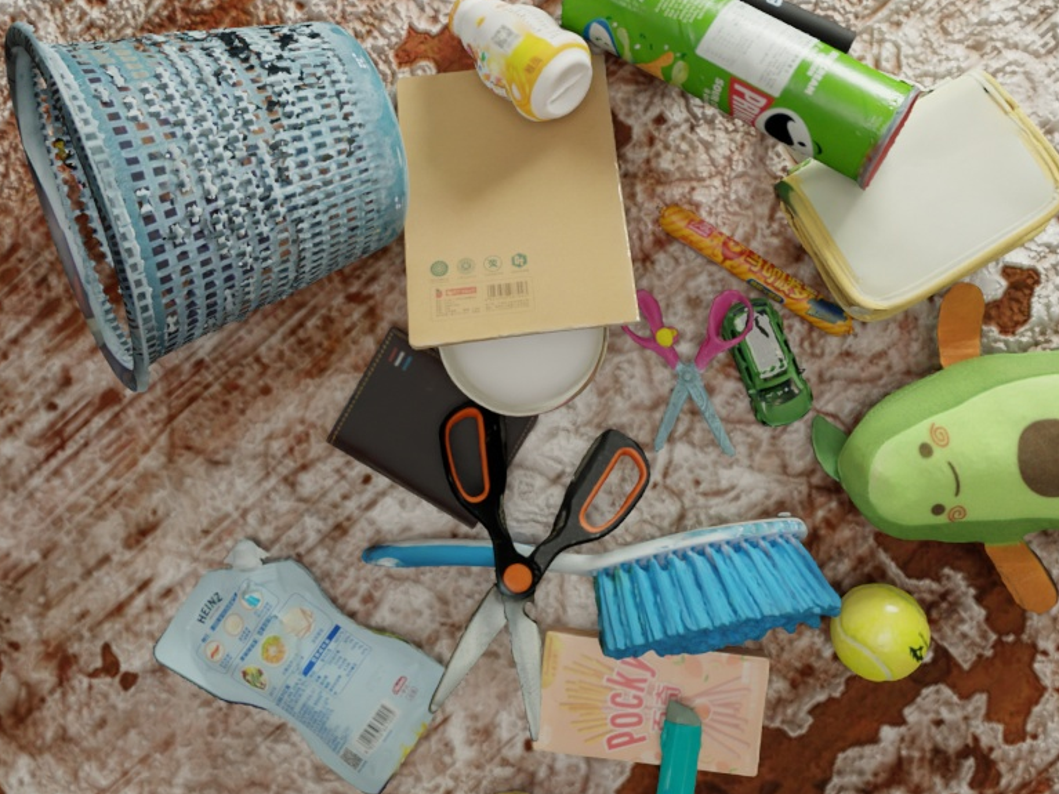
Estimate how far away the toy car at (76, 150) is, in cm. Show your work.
Edges: (40, 100), (155, 217)
Actual span ≈ 11.4 cm
Span in pixels = √((155 − 40)² + (217 − 100)²) = 164 px
Focal length ≈ 1270 px
Distance from the camera = focal length × actual span / span in pixels = 1270 × 11.4 / 164 = 88.3 cm
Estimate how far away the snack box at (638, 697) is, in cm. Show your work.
Edges: (541, 689), (764, 716)
Actual span ≈ 15.6 cm
Span in pixels = √((764 − 541)² + (716 − 689)²) = 225 px
Distance from the camera = focal length × actual span / span in pixels = 1270 × 15.6 / 225 = 88.1 cm
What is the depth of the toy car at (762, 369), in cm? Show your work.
Edges: (737, 304), (785, 425)
Actual span ≈ 8.9 cm
Span in pixels = √((785 − 737)² + (425 − 304)²) = 130 px
Distance from the camera = focal length × actual span / span in pixels = 1270 × 8.9 / 130 = 86.9 cm
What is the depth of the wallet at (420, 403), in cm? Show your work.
Edges: (365, 369), (514, 458)
Actual span ≈ 12.1 cm
Span in pixels = √((514 − 365)² + (458 − 369)²) = 174 px
Distance from the camera = focal length × actual span / span in pixels = 1270 × 12.1 / 174 = 88.3 cm
